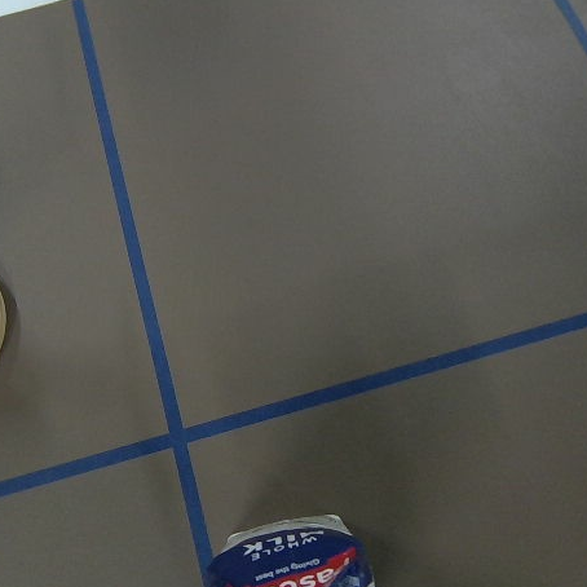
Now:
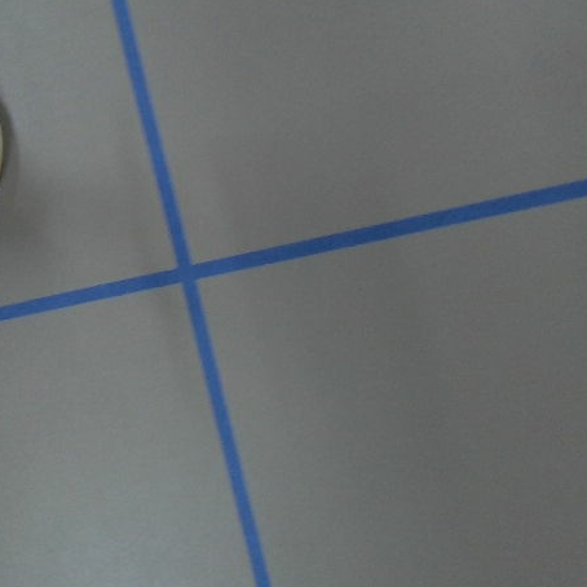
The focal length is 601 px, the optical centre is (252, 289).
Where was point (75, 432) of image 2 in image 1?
out of view
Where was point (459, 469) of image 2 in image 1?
out of view
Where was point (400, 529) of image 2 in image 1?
out of view
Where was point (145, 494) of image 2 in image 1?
out of view
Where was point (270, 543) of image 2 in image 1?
out of view
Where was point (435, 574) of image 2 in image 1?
out of view
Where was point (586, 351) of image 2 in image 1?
out of view
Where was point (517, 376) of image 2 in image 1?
out of view
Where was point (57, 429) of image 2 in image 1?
out of view
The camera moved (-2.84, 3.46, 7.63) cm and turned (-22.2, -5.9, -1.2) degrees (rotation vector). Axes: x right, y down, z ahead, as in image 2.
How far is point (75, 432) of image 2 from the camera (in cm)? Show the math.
In image 1: out of view, so can't triangulate
Depth by eye ≈ 38.0 cm
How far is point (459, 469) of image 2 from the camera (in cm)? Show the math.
In image 1: out of view, so can't triangulate
Depth by eye ≈ 34.7 cm
